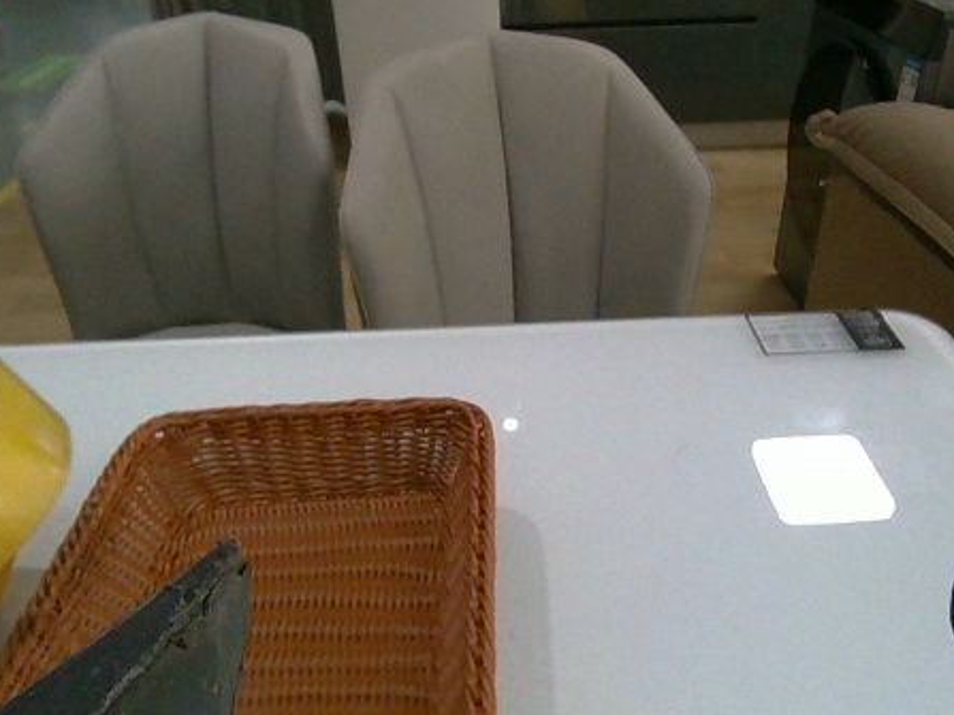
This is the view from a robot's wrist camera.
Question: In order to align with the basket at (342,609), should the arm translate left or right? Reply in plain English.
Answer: Left, judging by the image.

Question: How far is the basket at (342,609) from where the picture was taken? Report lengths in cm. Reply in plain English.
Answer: About 51.1 centimeters.

